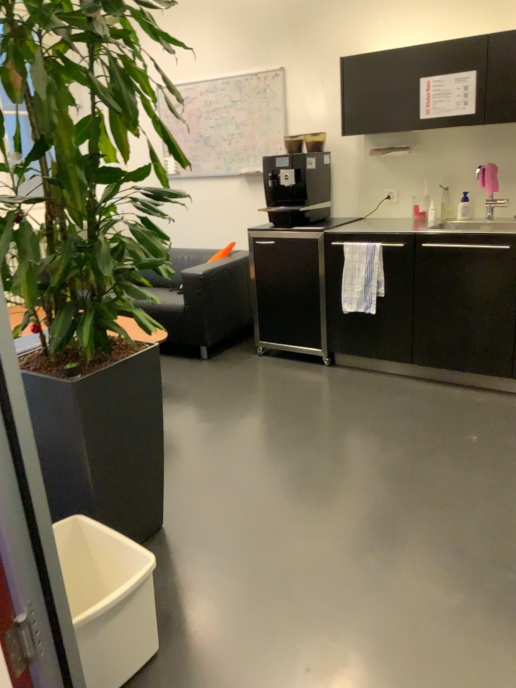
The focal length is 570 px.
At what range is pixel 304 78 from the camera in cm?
391

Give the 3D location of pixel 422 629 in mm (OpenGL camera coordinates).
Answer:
(485, -859, -1682)

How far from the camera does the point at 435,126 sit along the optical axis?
3.21 m

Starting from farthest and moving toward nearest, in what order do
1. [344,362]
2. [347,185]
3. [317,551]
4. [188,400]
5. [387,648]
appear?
[347,185], [344,362], [188,400], [317,551], [387,648]

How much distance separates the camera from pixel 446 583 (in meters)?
1.85

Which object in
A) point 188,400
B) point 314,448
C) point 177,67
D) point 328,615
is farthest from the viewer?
point 177,67

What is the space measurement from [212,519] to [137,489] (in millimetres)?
368

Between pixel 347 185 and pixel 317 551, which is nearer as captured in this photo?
pixel 317 551

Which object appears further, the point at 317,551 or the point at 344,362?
the point at 344,362

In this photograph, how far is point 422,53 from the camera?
315 cm

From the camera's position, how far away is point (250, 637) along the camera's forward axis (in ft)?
5.56

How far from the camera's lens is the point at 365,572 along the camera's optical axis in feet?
6.30

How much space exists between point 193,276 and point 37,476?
2.90 m

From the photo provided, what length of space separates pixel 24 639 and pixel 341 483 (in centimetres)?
151

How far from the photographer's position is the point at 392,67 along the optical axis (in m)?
3.24

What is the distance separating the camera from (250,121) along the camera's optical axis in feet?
13.9

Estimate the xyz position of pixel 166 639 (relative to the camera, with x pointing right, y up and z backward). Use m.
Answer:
(-0.27, -0.91, -1.71)

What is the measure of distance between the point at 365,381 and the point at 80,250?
223 centimetres

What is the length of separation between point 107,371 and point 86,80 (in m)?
0.86

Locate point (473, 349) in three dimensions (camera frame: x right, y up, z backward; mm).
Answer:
(1211, -73, -3209)

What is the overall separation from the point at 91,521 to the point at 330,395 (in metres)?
1.83

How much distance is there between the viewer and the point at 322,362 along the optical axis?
3.77 metres

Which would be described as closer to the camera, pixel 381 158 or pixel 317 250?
pixel 317 250
